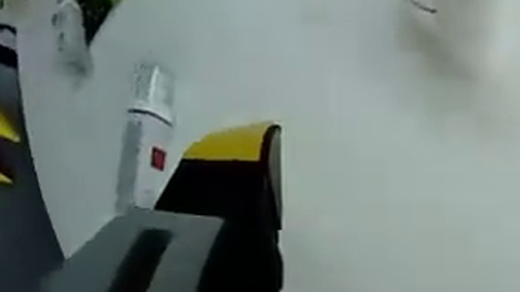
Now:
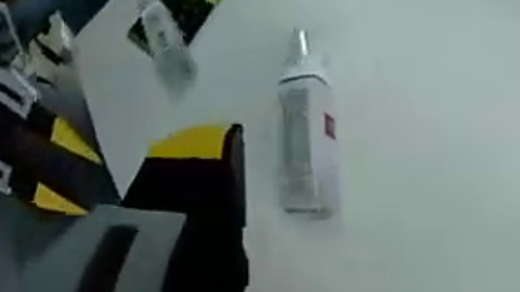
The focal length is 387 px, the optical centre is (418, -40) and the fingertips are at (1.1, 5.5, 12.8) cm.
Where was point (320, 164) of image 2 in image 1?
[142, 194]
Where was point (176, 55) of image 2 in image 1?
[74, 55]
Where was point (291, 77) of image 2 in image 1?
[135, 109]
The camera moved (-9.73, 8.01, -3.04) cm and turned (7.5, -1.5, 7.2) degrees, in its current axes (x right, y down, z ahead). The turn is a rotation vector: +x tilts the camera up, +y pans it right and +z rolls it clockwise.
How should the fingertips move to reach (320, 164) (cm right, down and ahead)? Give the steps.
Match in image 1: (142, 194)
Lens distortion: too large to triangulate
Estimated depth ≈ 17.5 cm
Right of the camera ≈ -5.1 cm
Down from the camera ≈ 10.6 cm
Offset = (right, down, depth) − fingertips = (-5.1, 10.6, 17.5) − (1.1, 5.5, 12.8) = (-6.2, 5.1, 4.7) cm
Between the fingers? no
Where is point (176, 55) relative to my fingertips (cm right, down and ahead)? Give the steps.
Match in image 1: (74, 55)
Lens distortion: too large to triangulate
Estimated depth ≈ 24.9 cm
Right of the camera ≈ -18.7 cm
Down from the camera ≈ 7.4 cm
Offset = (right, down, depth) − fingertips = (-18.7, 7.4, 24.9) − (1.1, 5.5, 12.8) = (-19.8, 1.9, 12.1) cm
Between the fingers? no
